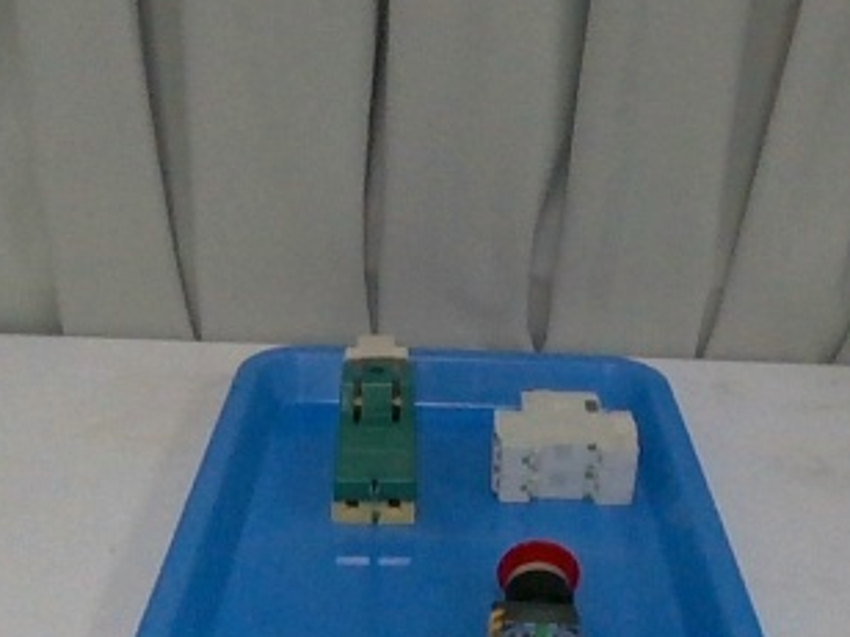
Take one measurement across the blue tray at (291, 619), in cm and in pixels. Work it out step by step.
True span ≈ 25.8 cm
Edges: (176, 534), (734, 555)
Span in the image = sqrt((734 - 176)^2 + (555 - 534)^2) = 558 px
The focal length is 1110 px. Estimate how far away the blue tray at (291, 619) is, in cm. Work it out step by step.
Distance from the camera = focal length * true span / span in the image = 1110 * 25.8 / 558 = 51.3 cm
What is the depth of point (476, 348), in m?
0.742
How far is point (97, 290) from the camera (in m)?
0.725
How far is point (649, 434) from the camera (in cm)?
62.7
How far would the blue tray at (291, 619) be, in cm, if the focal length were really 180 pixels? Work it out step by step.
Distance from the camera = focal length * true span / span in the image = 180 * 25.8 / 558 = 8.3 cm
